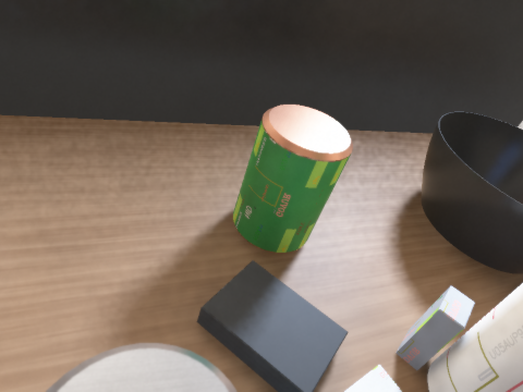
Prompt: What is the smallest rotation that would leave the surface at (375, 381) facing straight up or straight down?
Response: 0°

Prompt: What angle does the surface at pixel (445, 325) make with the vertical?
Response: 0°

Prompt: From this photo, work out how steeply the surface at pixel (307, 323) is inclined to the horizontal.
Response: 0°

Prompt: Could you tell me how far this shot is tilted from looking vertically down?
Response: 51°

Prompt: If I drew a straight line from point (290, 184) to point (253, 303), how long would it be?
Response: 9 cm

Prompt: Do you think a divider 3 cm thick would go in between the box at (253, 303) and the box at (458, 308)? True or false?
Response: true

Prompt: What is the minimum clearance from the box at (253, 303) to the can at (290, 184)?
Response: 3 cm

